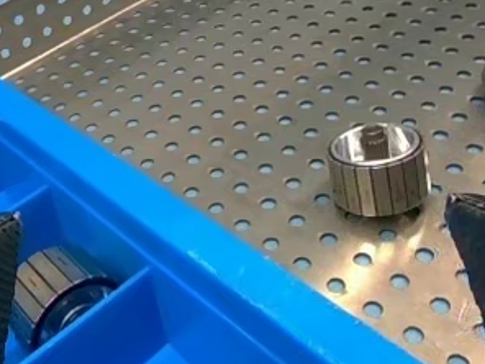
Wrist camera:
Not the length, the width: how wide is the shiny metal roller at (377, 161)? 3.5 centimeters.
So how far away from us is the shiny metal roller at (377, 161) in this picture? 23.0 centimeters.
